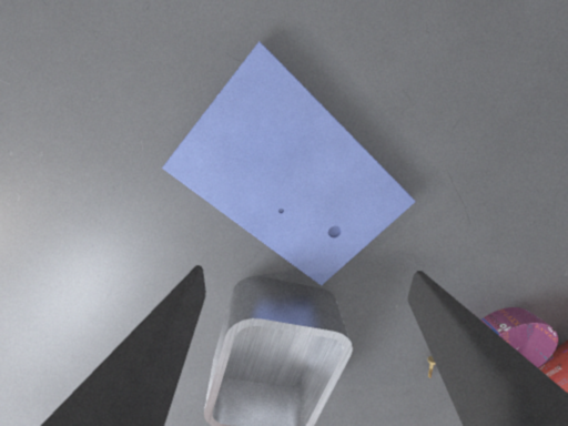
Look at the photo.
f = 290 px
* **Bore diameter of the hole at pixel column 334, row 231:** 12 millimetres
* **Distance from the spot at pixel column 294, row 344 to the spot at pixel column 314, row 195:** 172 millimetres
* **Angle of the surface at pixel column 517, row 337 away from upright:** 90 degrees
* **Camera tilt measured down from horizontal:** 66 degrees
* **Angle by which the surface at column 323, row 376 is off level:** 89 degrees
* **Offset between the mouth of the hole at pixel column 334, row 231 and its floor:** 4 millimetres
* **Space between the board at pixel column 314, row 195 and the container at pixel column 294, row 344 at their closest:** 12 millimetres
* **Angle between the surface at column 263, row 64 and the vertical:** 90 degrees
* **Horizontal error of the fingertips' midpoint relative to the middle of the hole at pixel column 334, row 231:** 59 millimetres
